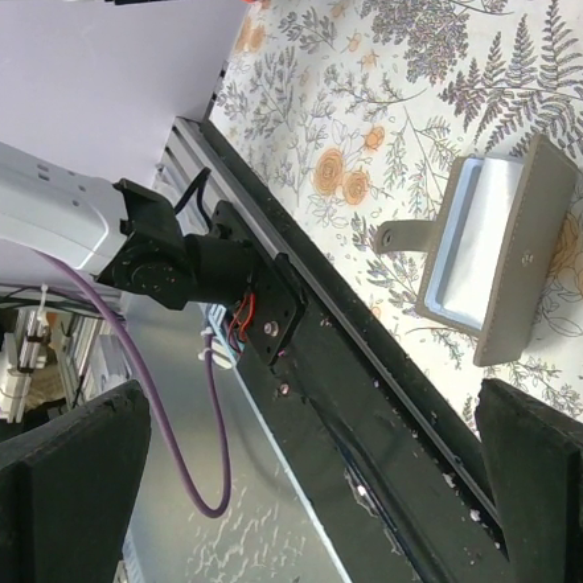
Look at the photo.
Lining my fingers up with the black rail near (373, 380) takes a sideways move of 1.6 in right.
